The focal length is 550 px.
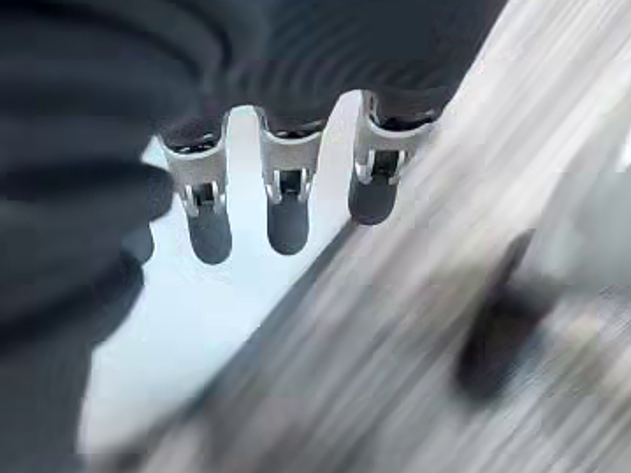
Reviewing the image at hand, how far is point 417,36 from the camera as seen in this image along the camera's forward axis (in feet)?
0.311

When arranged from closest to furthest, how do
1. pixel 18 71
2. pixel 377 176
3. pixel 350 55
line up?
1. pixel 18 71
2. pixel 350 55
3. pixel 377 176

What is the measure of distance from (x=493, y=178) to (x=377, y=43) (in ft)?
1.795

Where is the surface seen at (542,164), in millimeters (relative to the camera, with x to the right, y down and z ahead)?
(222, -69, 601)

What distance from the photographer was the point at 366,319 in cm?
62.2

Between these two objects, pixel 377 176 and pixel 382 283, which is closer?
pixel 377 176

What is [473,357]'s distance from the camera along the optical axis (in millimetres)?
595

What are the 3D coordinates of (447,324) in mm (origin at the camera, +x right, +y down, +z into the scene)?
(137, 94, 605)

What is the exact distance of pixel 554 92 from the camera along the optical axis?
60.8cm

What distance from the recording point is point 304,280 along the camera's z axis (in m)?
0.641

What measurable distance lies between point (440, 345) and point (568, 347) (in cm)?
11.7

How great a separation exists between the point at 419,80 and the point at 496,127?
0.539 metres

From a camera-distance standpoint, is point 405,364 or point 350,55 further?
point 405,364

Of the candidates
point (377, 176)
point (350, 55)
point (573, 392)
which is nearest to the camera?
point (350, 55)

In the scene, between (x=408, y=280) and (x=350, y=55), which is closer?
(x=350, y=55)

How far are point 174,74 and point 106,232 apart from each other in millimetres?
21

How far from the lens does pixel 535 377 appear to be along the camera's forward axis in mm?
584

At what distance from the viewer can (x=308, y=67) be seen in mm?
96

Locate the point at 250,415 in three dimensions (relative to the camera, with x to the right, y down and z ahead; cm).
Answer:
(-7.6, 21.3, 63.9)

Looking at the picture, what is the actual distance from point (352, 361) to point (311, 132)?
0.475 m

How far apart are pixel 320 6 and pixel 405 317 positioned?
0.555m

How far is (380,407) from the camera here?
0.609 m

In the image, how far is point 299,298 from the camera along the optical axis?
64.0 centimetres
